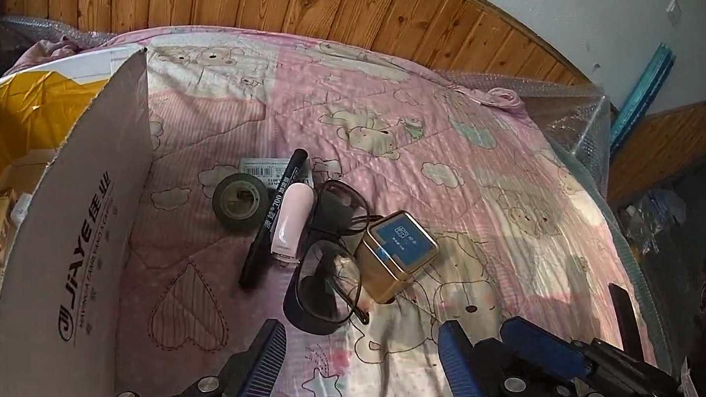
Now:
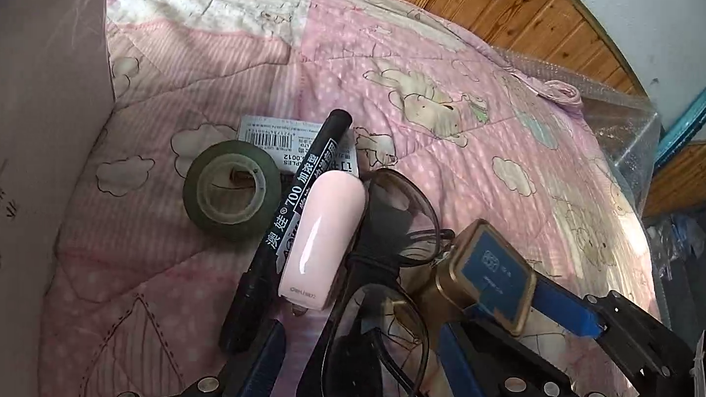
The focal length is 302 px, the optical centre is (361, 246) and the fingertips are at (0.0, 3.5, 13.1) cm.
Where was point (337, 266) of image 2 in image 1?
[301, 232]
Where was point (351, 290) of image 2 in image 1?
[309, 245]
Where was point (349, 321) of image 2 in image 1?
[313, 267]
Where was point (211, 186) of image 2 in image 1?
[227, 200]
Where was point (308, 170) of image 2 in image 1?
[284, 186]
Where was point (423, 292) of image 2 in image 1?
[358, 250]
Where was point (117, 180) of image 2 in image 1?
[167, 201]
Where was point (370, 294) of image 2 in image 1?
[325, 251]
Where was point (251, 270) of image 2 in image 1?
[255, 241]
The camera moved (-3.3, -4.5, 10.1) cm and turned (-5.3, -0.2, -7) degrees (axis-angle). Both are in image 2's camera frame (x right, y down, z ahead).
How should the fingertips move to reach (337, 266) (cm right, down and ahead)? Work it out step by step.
Same point in image 1: (301, 232)
Lens distortion: small
Without the rotation = (301, 232) rotated by (5.3, 0.2, 7) degrees = (305, 197)
Disparity in y = 197 − 266 = -69 px
Pixels from centre = 197 − 246 = -49 px
Depth = (focal length × move down − pixels from centre × move ahead) ÷ disparity = (302 × (-4.5) − (-49) × 10.1) ÷ (-69) = (-1359 − (-494.9)) ÷ (-69) = -864.1 ÷ (-69) = 12.5 cm
Right of the camera = (x − centre x) × depth ÷ focal length = (337 − 361) × 12.5 ÷ 302 = -1.0 cm
Down from the camera = (y − centre y) × depth ÷ focal length = (266 − 246) × 12.5 ÷ 302 = 0.8 cm
From the fingertips = (right, down, depth) − fingertips = (-1.0, 0.8, 12.5) − (0.0, 3.5, 13.1) = (-1.0, -2.7, -0.6) cm
Between the fingers? no
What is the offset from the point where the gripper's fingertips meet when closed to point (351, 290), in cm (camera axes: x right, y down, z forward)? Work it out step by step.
Same point in image 1: (309, 245)
Lens distortion: small
Without the rotation = (309, 245) rotated by (5.3, 0.2, 7) degrees = (312, 211)
Disparity in y = 211 − 290 = -79 px
Pixels from centre = 211 − 246 = -35 px
Depth = (focal length × move down − pixels from centre × move ahead) ÷ disparity = (302 × (-4.5) − (-35) × 10.1) ÷ (-79) = (-1359 − (-353.5)) ÷ (-79) = -1005.5 ÷ (-79) = 12.7 cm
Right of the camera = (x − centre x) × depth ÷ focal length = (351 − 361) × 12.7 ÷ 302 = -0.4 cm
Down from the camera = (y − centre y) × depth ÷ focal length = (290 − 246) × 12.7 ÷ 302 = 1.9 cm
From the fingertips = (right, down, depth) − fingertips = (-0.4, 1.9, 12.7) − (0.0, 3.5, 13.1) = (-0.4, -1.6, -0.4) cm
Between the fingers? maybe
